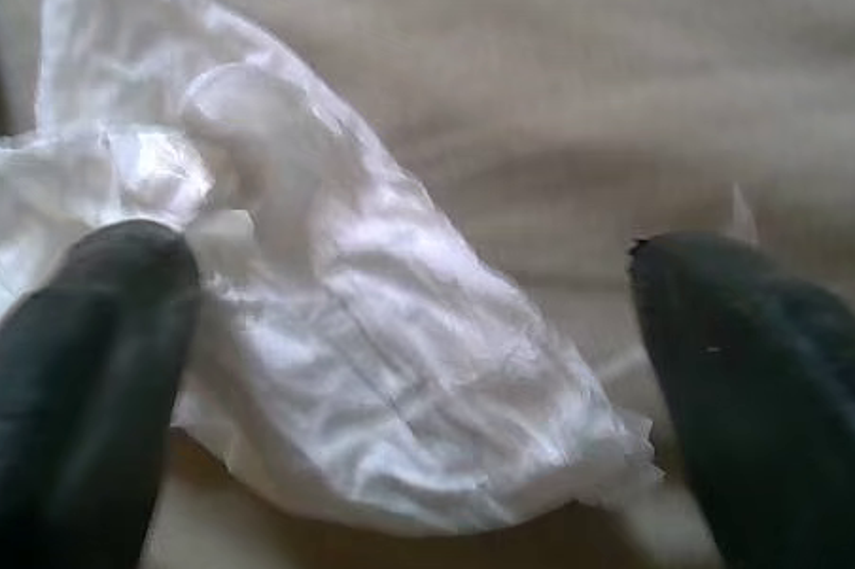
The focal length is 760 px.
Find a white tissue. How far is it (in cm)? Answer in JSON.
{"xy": [377, 380], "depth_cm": 10.2}
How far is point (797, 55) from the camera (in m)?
0.12
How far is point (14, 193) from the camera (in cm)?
12.1
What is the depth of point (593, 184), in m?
0.12
